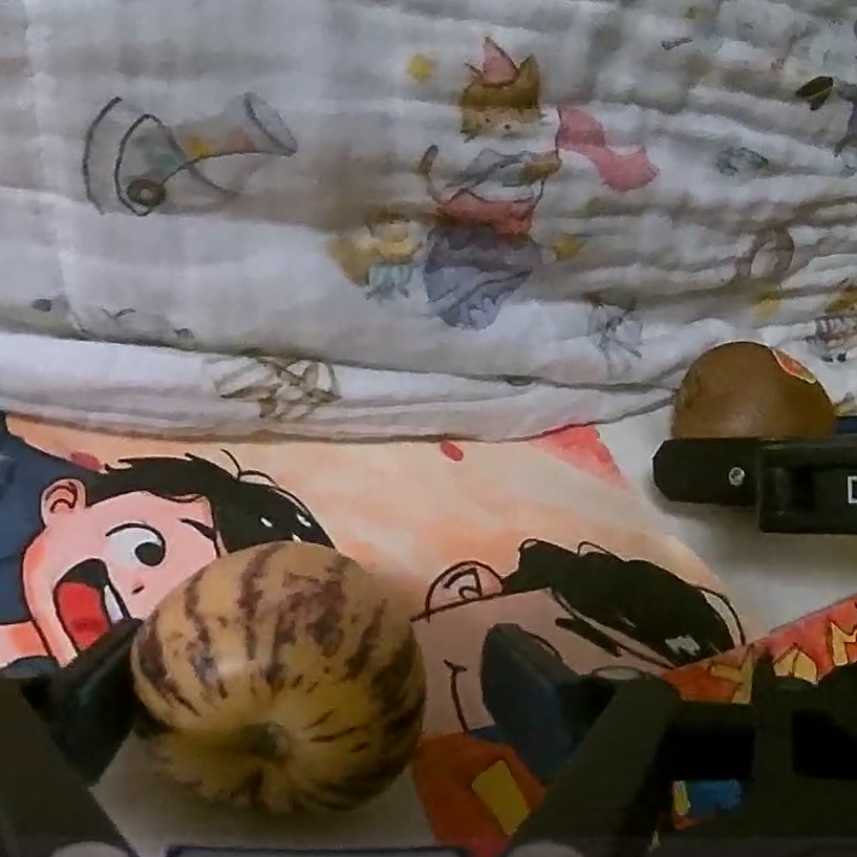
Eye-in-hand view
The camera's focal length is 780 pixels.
To swap the places of the kiwi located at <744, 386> and the striped yellow-brown melon-like fruit located at <278, 670>, which way in the image must the kiwi move, right or left? Return JSON.
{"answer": "left"}
Turning the picture 90 degrees anticlockwise into portrait, which half would hold the striped yellow-brown melon-like fruit located at <278, 670>, the top or bottom? Return JSON.
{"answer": "bottom"}
Taking the top-left corner as the origin, which would have the maximum y pixel coordinate, the kiwi or the striped yellow-brown melon-like fruit located at <278, 670>? Return JSON.
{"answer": "the striped yellow-brown melon-like fruit"}
If a waterline drawn on the image rose steadily from its bottom edge, which of the striped yellow-brown melon-like fruit located at <278, 670> or the kiwi would it reach last? Return JSON.
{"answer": "the kiwi"}
